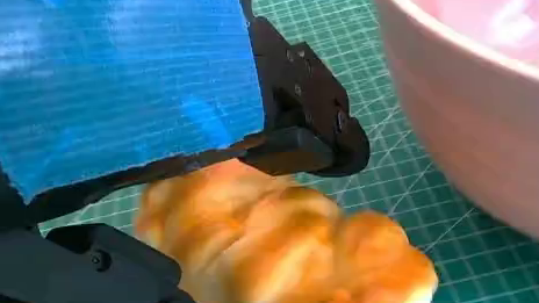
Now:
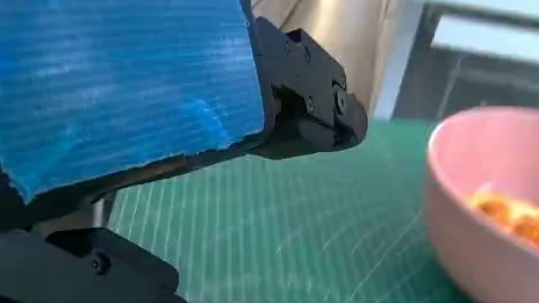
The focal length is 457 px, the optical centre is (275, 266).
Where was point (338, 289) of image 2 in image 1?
hidden
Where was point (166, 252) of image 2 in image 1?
hidden
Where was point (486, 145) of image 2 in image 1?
out of view
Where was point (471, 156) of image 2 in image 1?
out of view
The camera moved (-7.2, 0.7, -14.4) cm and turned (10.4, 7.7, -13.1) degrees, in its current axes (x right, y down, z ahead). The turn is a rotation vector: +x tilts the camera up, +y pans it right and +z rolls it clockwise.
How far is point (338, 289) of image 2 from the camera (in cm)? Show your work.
Match in image 1: hidden, so can't triangulate
Depth by eye ≈ 33.8 cm
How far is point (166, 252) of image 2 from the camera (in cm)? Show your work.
Match in image 1: hidden, so can't triangulate
Depth by eye ≈ 34.3 cm
